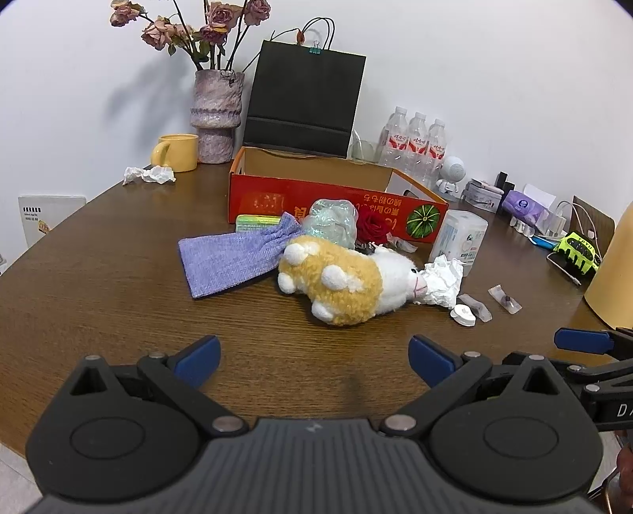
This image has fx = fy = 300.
### point (x=444, y=412) further from lens than point (x=327, y=152)
Yes or no?
No

### Okay, how far behind point (x=426, y=368) does point (x=478, y=188) sit?
681 millimetres

### Please tell me the depth of point (x=281, y=55) as seen from the camera.
562 millimetres

### Please tell me the depth of point (x=280, y=23) as seen from the camera.
589 millimetres

### I'd like the distance from the camera to point (x=114, y=102).
639 millimetres

